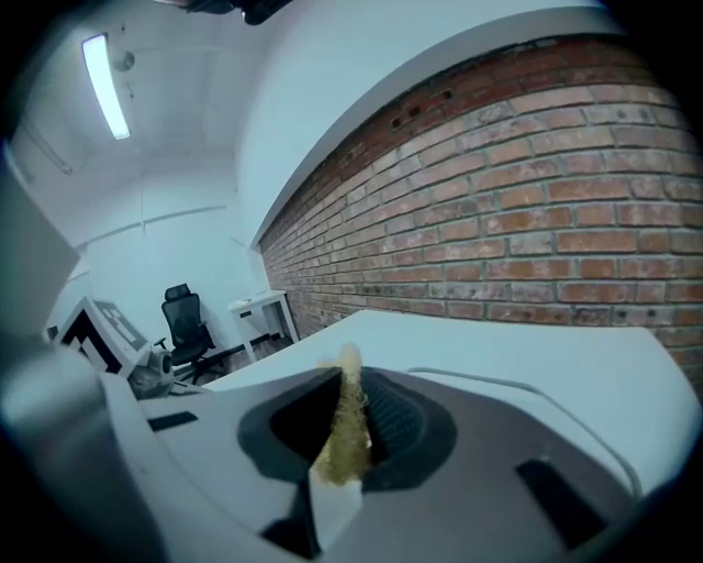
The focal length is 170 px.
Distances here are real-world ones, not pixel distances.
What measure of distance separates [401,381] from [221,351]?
2.737 metres

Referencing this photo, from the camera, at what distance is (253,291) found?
2.122m

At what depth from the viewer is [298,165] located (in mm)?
647

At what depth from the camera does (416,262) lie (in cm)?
52.7

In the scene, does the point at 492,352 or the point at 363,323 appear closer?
the point at 492,352

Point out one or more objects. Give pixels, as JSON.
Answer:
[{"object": "sponge", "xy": [343, 450]}]

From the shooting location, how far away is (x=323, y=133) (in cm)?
48.0

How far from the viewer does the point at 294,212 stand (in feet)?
3.509

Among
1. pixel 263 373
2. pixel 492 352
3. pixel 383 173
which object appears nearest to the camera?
pixel 492 352

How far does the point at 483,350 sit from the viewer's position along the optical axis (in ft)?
0.784

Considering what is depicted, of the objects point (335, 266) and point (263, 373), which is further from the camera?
point (335, 266)

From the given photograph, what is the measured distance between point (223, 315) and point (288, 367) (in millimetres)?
2281

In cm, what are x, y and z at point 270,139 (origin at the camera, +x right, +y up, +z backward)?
(-53.2, 93.3, -80.2)

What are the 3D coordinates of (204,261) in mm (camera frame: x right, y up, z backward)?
(-1965, 305, -1758)

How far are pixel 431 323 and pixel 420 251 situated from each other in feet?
0.779

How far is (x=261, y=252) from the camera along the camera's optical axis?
2.040 meters

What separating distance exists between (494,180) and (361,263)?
1.807ft

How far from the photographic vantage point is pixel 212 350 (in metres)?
1.795
